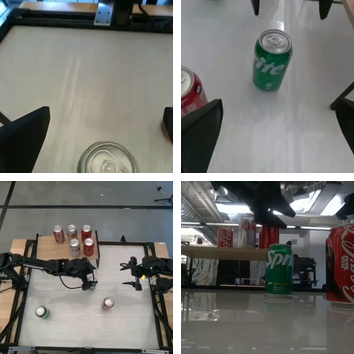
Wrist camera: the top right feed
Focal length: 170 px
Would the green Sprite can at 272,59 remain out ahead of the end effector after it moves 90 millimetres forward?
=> Yes.
